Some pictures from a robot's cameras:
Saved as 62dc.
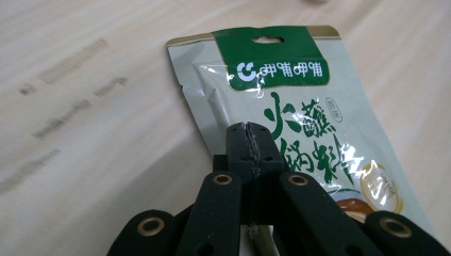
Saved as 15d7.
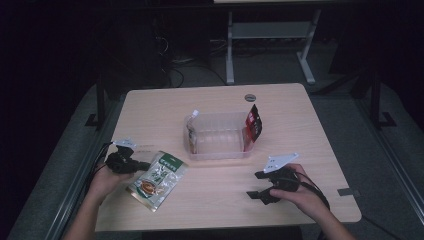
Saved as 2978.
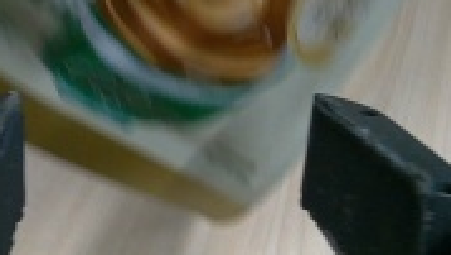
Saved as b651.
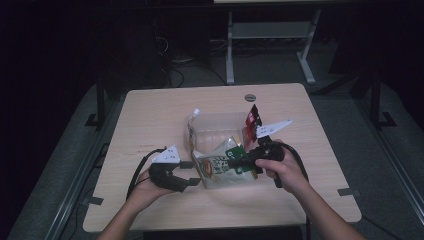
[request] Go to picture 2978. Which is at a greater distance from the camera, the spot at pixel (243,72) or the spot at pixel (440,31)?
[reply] The spot at pixel (440,31).
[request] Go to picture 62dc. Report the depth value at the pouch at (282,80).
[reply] 137 mm.
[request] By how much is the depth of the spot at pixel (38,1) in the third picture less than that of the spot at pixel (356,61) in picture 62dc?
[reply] 58 mm.
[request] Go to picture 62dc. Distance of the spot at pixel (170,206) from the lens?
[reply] 116 mm.
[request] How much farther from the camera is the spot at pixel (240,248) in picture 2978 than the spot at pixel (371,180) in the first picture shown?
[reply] 65 mm.
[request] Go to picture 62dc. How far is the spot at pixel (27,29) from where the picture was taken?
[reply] 127 mm.
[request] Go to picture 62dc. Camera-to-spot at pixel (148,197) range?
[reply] 115 mm.
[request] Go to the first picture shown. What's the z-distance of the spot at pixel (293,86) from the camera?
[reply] 138 mm.
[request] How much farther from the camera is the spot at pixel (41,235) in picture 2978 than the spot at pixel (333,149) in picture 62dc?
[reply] 47 mm.
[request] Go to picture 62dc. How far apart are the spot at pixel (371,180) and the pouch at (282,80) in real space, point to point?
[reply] 75 mm.
